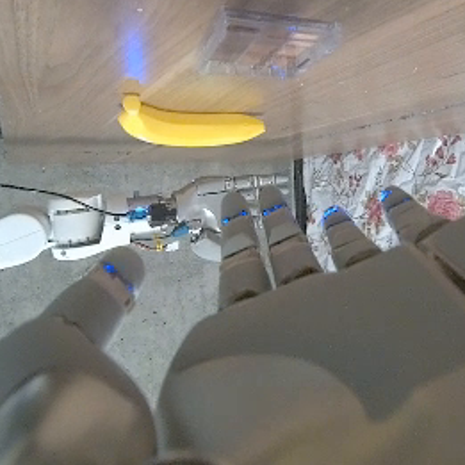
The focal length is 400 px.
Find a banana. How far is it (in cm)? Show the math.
Position in the image: (159, 127)
Endpoints: (120, 114), (252, 138)
Span in pixels = √((252 − 120)² + (138 − 114)²) = 134 px
Real span ≈ 14.9 cm
Distance = focal length × real span / span in pixels = 400 × 14.9 / 134 = 44.5 cm
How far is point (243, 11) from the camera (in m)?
0.209
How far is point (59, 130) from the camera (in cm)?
54.7
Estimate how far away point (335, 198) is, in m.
1.128
